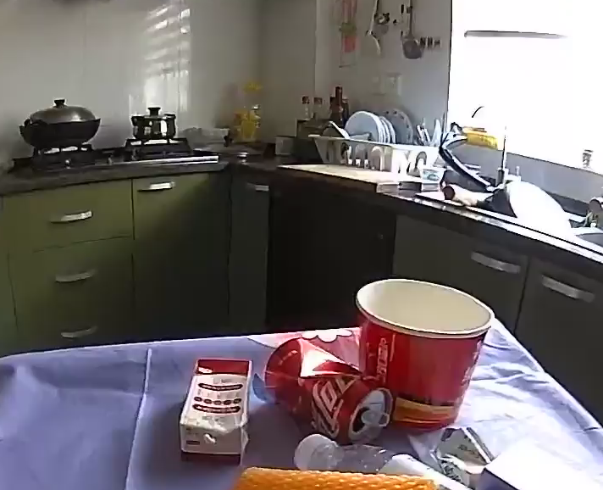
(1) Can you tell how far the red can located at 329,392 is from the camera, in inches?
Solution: ~16.4 inches
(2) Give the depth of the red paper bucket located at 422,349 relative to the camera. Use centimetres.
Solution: ~42.6 centimetres
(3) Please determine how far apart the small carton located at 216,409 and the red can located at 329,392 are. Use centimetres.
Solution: ~9.5 centimetres
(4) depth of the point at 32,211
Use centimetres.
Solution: ~161.4 centimetres
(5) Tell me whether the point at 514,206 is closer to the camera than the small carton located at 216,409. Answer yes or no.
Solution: No
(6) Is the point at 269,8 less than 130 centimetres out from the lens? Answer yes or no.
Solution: No
